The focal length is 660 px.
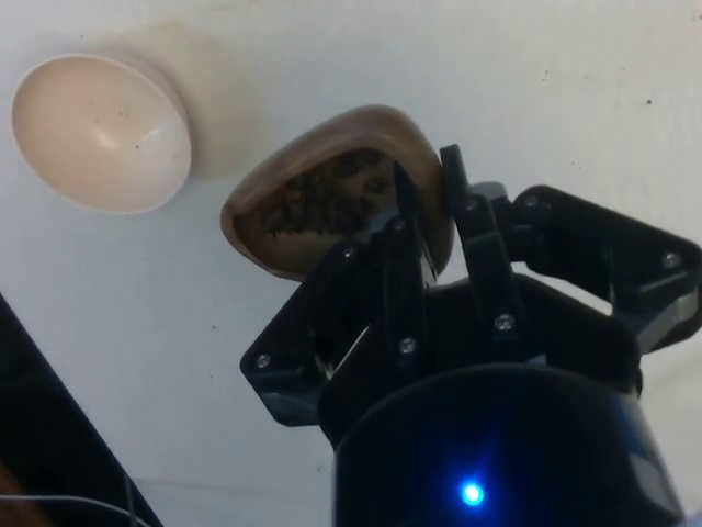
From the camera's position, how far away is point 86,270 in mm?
599

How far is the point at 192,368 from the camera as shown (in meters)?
0.664

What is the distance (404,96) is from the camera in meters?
0.471

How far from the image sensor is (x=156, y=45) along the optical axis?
46.7 cm

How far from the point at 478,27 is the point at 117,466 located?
0.625 metres

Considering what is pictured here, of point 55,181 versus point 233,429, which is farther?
point 233,429

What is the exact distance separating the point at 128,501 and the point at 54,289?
1.092 feet

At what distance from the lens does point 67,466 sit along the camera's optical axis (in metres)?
0.789

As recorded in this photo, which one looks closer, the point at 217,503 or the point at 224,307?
the point at 224,307

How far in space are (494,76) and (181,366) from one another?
40.6 centimetres

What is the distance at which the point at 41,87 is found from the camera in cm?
45.2

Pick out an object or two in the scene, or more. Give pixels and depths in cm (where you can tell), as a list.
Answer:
- cup (330, 187)
- bowl (101, 133): 50.4 cm

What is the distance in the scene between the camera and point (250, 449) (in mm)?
736

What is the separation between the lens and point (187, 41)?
462 millimetres

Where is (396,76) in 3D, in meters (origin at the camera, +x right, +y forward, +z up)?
(0.030, 0.463, 0.138)

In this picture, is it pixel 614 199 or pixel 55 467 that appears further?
pixel 55 467

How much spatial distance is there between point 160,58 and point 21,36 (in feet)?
0.325

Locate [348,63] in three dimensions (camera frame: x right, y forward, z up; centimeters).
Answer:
(-0.3, 46.1, 14.6)
